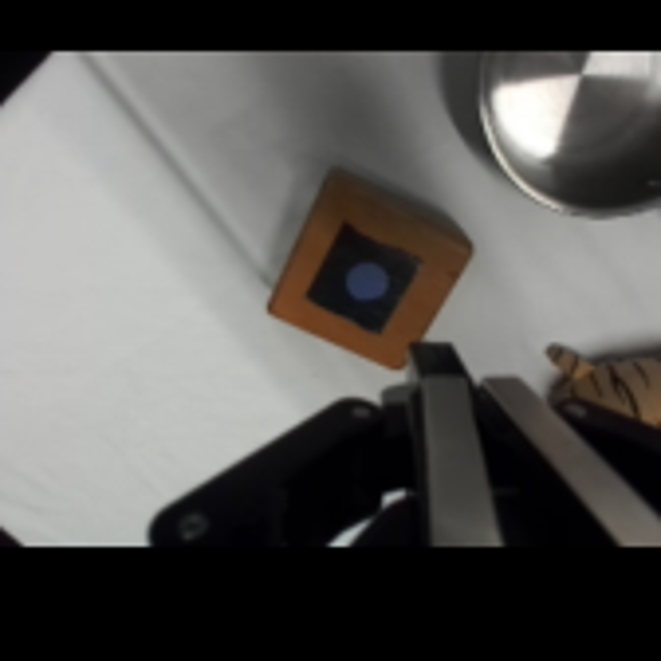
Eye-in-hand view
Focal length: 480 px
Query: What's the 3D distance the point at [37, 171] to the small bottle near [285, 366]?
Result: There isn't a small bottle in this view.
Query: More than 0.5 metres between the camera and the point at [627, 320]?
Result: No
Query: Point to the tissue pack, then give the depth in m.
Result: I'd need a view that shows the tissue pack, and this one doesn't.
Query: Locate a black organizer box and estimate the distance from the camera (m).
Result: I don't see a black organizer box.
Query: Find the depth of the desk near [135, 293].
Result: Roughly 0.315 metres from the viewpoint.
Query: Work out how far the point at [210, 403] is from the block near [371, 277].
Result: 0.160 metres or so.
